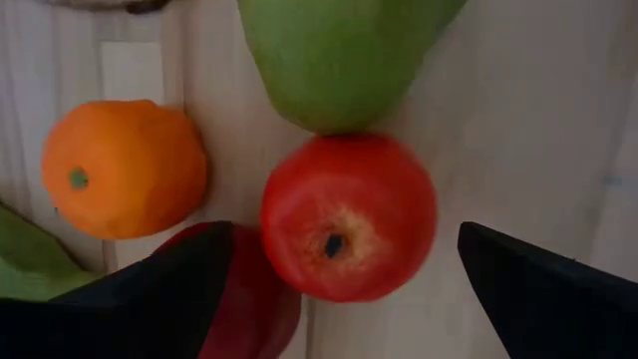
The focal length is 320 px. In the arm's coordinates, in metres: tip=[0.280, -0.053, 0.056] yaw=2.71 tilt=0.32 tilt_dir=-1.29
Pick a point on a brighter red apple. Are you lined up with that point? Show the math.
Brighter red apple: pixel (349, 213)
Going straight down, the gripper lands at: (351, 238)
Gap right in the image ≈ -0.001 m
Gap up in the image ≈ 0.009 m
Image right, in the arm's axes = (cos(yaw), sin(yaw)) = (cos(2.71), sin(2.71)) = (-0.908, 0.418)
Image up, in the arm's axes = (-sin(yaw), cos(yaw)) = (-0.418, -0.908)
Move = gap right · image right + gap up · image up = -0.001 · (-0.908, 0.418) + 0.009 · (-0.418, -0.908) = (-0.003, -0.009) m
New position = tip + move = (0.280, -0.053) + (-0.003, -0.009) = (0.277, -0.062) m
Length of the move = √((-0.003)² + (-0.009)²) = 0.009 m
Lined up (within 0.02 m)? 0.009 < 0.02, so yes
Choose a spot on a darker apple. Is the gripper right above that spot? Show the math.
Darker apple: pixel (254, 300)
Going straight down, the gripper lands at: (351, 238)
Gap right in the image ≈ -0.041 m
Gap up in the image ≈ -0.032 m
Image right, in the arm's axes = (cos(yaw), sin(yaw)) = (cos(2.71), sin(2.71)) = (-0.908, 0.418)
Image up, in the arm's axes = (-sin(yaw), cos(yaw)) = (-0.418, -0.908)
Move = gap right · image right + gap up · image up = -0.041 · (-0.908, 0.418) + (-0.032) · (-0.418, -0.908) = (0.051, 0.012) m
New position = tip + move = (0.280, -0.053) + (0.051, 0.012) = (0.331, -0.041) m
Length of the move = √(0.051² + 0.012²) = 0.052 m
Lined up (within 0.02 m)? 0.052 ≥ 0.02, so no
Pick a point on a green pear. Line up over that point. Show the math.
Green pear: pixel (339, 60)
Going straight down, the gripper lands at: (351, 238)
Gap right in the image ≈ -0.002 m
Gap up in the image ≈ 0.055 m
Image right, in the arm's axes = (cos(yaw), sin(yaw)) = (cos(2.71), sin(2.71)) = (-0.908, 0.418)
Image up, in the arm's axes = (-sin(yaw), cos(yaw)) = (-0.418, -0.908)
Move = gap right · image right + gap up · image up = -0.002 · (-0.908, 0.418) + 0.055 · (-0.418, -0.908) = (-0.021, -0.051) m
New position = tip + move = (0.280, -0.053) + (-0.021, -0.051) = (0.259, -0.104) m
Length of the move = √((-0.021)² + (-0.051)²) = 0.055 m
Already lined up (within 0.02 m)? 0.055 ≥ 0.02, so no
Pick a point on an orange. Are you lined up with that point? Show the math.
Orange: pixel (125, 170)
Going straight down, the gripper lands at: (351, 238)
Gap right in the image ≈ -0.097 m
Gap up in the image ≈ 0.021 m
Image right, in the arm's axes = (cos(yaw), sin(yaw)) = (cos(2.71), sin(2.71)) = (-0.908, 0.418)
Image up, in the arm's axes = (-sin(yaw), cos(yaw)) = (-0.418, -0.908)
Move = gap right · image right + gap up · image up = -0.097 · (-0.908, 0.418) + 0.021 · (-0.418, -0.908) = (0.079, -0.060) m
New position = tip + move = (0.280, -0.053) + (0.079, -0.060) = (0.359, -0.113) m
Length of the move = √(0.079² + (-0.060)²) = 0.099 m
Lined up (within 0.02 m)? 0.099 ≥ 0.02, so no
